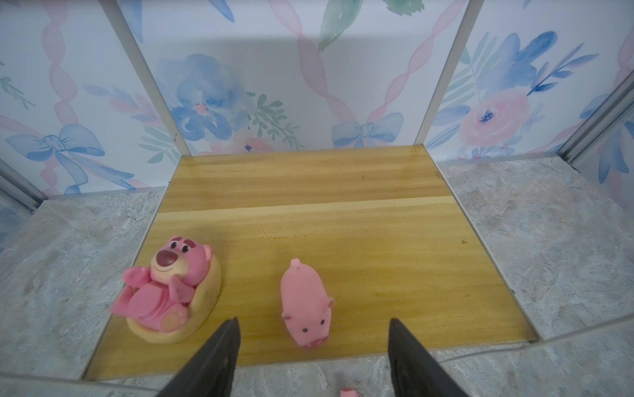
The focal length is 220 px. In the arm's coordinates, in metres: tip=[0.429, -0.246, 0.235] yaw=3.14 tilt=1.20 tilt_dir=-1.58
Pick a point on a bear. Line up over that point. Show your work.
Bear: pixel (167, 289)
Going straight down, the gripper lands at: (312, 356)
Error right in the picture ≈ -0.089 m
Error up in the picture ≈ 0.028 m
Picture right, in the arm's axes = (cos(yaw), sin(yaw)) = (cos(3.14), sin(3.14)) = (-1.000, 0.002)
Picture up, in the arm's axes = (-sin(yaw), cos(yaw)) = (-0.002, -1.000)
Move = error right × picture right + error up × picture up = -0.089 × (-1.000, 0.002) + 0.028 × (-0.002, -1.000) = (0.089, -0.028) m
Target = tip + move = (0.429, -0.246) + (0.089, -0.028) = (0.518, -0.274) m
Length of the move = √(0.089² + (-0.028)²) = 0.093 m
Lined up before moving (within 0.02 m)? 0.093 ≥ 0.02, so no
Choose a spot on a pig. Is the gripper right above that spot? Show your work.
Pig: pixel (307, 305)
Going straight down, the gripper lands at: (312, 356)
Error right in the picture ≈ -0.003 m
Error up in the picture ≈ 0.021 m
Picture right, in the arm's axes = (cos(yaw), sin(yaw)) = (cos(3.14), sin(3.14)) = (-1.000, 0.002)
Picture up, in the arm's axes = (-sin(yaw), cos(yaw)) = (-0.002, -1.000)
Move = error right × picture right + error up × picture up = -0.003 × (-1.000, 0.002) + 0.021 × (-0.002, -1.000) = (0.003, -0.021) m
Target = tip + move = (0.429, -0.246) + (0.003, -0.021) = (0.432, -0.267) m
Length of the move = √(0.003² + (-0.021)²) = 0.021 m
Lined up (within 0.02 m)? 0.021 ≥ 0.02, so no
